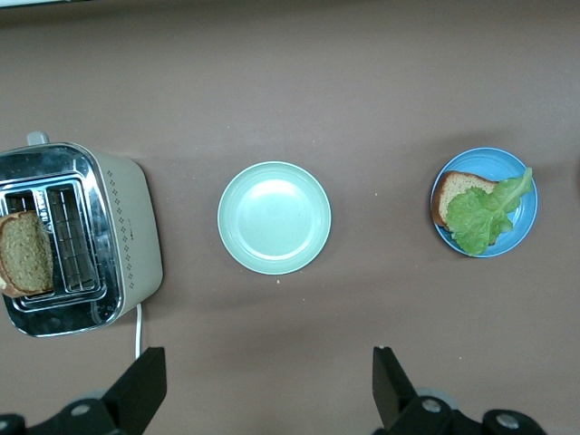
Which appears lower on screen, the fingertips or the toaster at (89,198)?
the fingertips

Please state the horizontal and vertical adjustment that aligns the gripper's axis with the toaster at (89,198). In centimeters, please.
left: 25.0 centimeters, then up: 6.6 centimeters

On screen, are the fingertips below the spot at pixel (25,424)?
no

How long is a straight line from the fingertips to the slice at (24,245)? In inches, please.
approx. 16.6 inches

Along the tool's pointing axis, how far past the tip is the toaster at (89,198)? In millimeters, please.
approx. 287 millimeters

